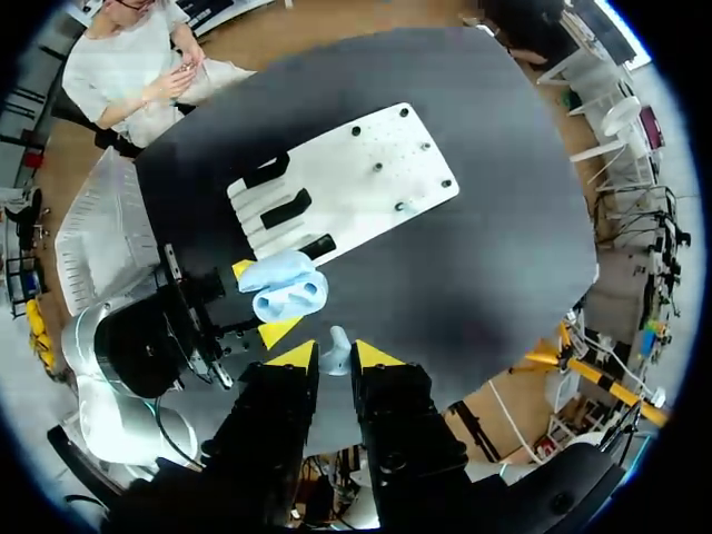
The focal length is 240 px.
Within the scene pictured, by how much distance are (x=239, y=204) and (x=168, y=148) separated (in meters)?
0.203

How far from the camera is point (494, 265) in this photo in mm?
317

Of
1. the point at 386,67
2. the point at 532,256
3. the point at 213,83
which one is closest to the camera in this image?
the point at 386,67

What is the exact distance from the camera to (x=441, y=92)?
295 millimetres

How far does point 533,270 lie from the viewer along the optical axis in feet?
1.047

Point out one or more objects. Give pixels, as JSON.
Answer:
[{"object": "pale earbud", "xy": [337, 344]}]

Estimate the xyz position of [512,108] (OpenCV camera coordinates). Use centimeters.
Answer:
(32.9, -29.5, 29.7)

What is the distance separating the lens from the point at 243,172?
30.1 cm

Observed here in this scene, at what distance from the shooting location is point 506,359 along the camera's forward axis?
0.331 metres

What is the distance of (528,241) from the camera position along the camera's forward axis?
0.315m

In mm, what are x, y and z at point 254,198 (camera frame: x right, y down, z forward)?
(-120, -83, 297)

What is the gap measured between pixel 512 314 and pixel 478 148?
0.285 m

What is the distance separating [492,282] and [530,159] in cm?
24.8

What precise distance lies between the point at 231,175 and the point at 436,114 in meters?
0.327

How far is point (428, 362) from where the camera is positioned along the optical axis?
326 mm

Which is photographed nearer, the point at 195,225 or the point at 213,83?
the point at 195,225

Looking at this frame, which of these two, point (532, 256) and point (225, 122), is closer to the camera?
point (225, 122)

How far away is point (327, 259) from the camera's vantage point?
30.8cm
